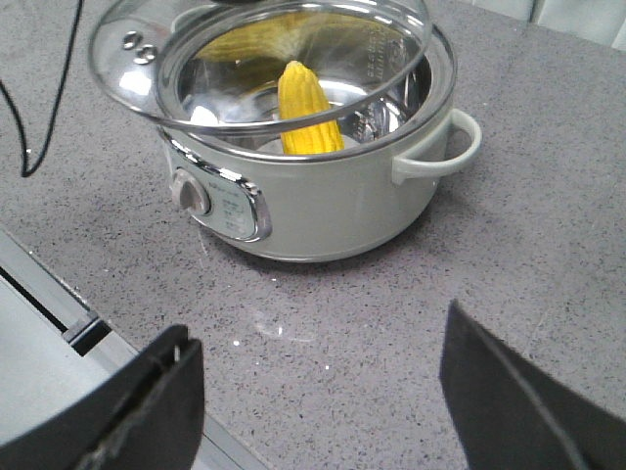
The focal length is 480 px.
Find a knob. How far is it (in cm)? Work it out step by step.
Pixel: (190, 196)
Endpoints: (173, 178), (206, 212)
Size in the image = √((206 − 173)² + (212 − 178)²) = 47 px
Real size ≈ 3.6 cm
Distance = focal length × real size / size in the image = 480 × 3.6 / 47 = 36.8 cm
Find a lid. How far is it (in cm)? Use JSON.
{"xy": [197, 66], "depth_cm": 41.7}
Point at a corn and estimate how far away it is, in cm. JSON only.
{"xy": [300, 93], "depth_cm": 42.8}
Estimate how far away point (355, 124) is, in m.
0.487
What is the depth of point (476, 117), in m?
0.540
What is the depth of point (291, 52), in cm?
48.0
